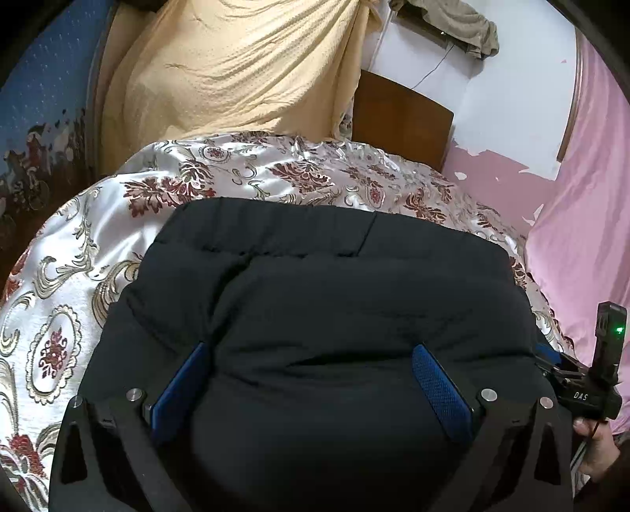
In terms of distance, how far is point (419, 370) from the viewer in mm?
99

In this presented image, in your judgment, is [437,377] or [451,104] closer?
[437,377]

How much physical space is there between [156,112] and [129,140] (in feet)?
0.56

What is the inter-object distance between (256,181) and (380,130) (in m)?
1.20

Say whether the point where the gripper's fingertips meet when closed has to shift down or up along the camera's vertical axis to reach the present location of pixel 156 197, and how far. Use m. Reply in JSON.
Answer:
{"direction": "up", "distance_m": 0.125}

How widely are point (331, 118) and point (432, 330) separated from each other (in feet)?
4.47

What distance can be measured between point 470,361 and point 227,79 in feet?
3.47

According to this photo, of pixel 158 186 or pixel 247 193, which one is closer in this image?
pixel 158 186

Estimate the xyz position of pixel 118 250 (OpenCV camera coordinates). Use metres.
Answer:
(-0.201, -0.025, 0.192)

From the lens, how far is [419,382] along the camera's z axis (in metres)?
0.10

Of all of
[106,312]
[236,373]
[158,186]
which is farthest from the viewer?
[158,186]

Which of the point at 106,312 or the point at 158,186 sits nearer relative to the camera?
the point at 106,312

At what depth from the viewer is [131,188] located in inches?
8.64

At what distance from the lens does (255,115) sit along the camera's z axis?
71.5 cm

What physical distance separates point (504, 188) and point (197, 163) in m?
1.36

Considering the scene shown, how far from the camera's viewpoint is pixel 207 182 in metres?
0.31

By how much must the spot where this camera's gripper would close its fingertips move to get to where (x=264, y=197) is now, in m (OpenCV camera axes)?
(-0.077, -0.162, 0.251)

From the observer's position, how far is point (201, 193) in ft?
0.98

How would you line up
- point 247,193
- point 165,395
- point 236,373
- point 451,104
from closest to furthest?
1. point 165,395
2. point 236,373
3. point 247,193
4. point 451,104

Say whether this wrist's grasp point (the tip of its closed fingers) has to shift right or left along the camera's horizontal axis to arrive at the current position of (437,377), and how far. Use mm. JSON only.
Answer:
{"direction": "right", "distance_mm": 51}

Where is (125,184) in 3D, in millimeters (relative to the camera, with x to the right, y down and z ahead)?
(-236, -115, 224)

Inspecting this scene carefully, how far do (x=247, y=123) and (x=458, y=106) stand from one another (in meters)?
1.50

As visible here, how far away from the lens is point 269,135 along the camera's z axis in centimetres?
73.6

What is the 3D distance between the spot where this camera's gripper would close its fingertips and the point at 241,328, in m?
0.04

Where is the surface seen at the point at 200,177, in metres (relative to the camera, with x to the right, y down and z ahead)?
(-0.164, -0.144, 0.312)

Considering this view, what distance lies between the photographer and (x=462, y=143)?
47.88 inches

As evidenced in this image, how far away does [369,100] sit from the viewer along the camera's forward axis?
111.8 cm
